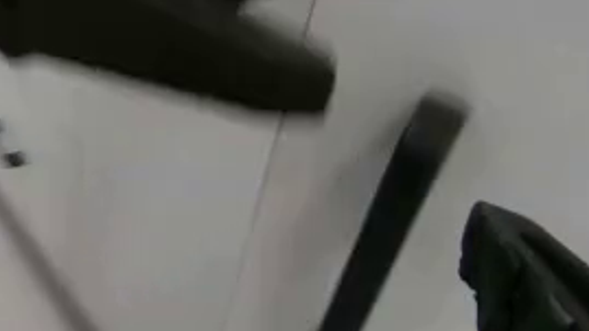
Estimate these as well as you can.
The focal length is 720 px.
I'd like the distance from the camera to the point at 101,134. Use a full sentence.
The point at 101,134 is at a depth of 26.8 inches.
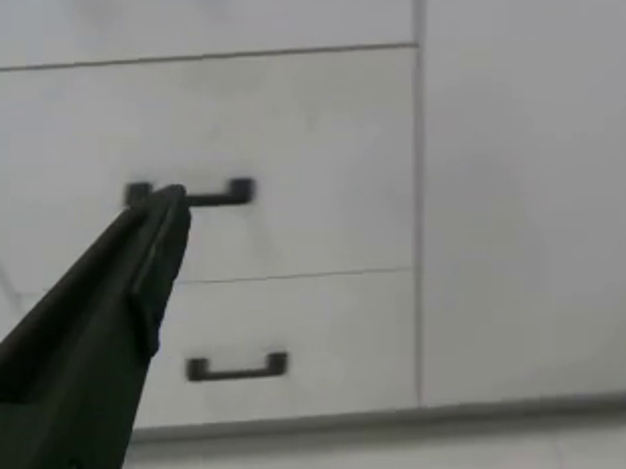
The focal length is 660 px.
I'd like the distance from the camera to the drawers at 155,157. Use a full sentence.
The drawers at 155,157 is at a depth of 21.3 inches.
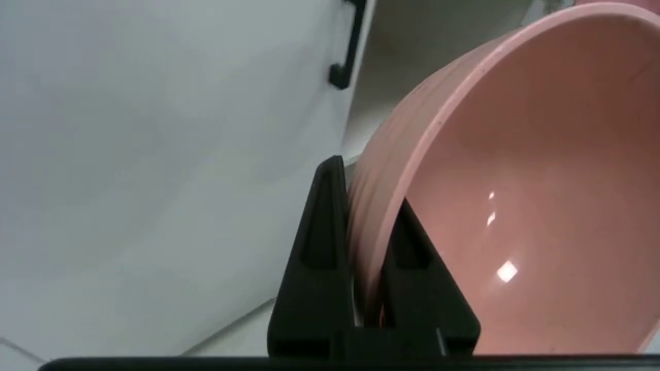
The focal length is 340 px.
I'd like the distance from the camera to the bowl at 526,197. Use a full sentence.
The bowl at 526,197 is at a depth of 6.3 inches.
